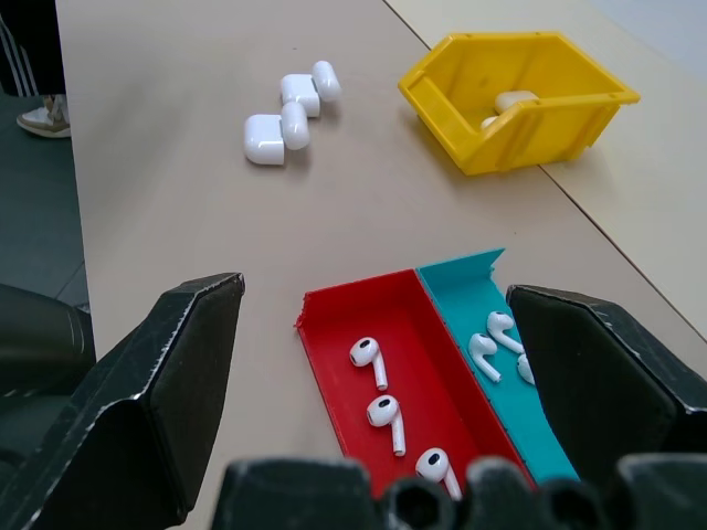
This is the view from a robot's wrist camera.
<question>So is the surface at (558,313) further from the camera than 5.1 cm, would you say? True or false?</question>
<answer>True</answer>
